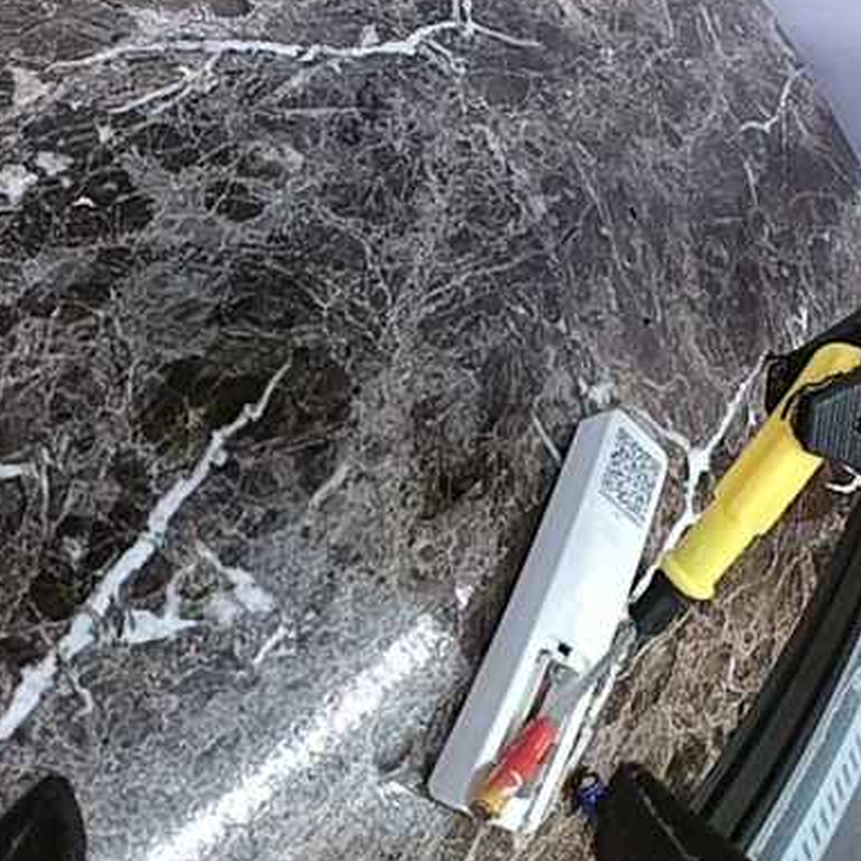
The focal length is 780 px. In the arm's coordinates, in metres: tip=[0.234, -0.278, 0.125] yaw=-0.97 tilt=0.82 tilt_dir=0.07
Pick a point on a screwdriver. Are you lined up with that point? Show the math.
Screwdriver: pixel (774, 469)
Where the gripper would land if lowered vertically: (137, 715)
Offset right in the image ≈ 0.137 m
Offset up in the image ≈ 0.056 m
Image right, in the arm's axes = (cos(yaw), sin(yaw)) = (cos(-0.97), sin(-0.97)) = (0.565, -0.825)
Image up, in the arm's axes = (-sin(yaw), cos(yaw)) = (0.825, 0.565)
Move = offset right × image right + offset up × image up = 0.137 × (0.565, -0.825) + 0.056 × (0.825, 0.565) = (0.124, -0.081) m
Target = tip + move = (0.234, -0.278) + (0.124, -0.081) = (0.358, -0.359) m
Length of the move = √(0.124² + (-0.081)²) = 0.148 m
Lined up (within 0.02 m)? 0.148 ≥ 0.02, so no
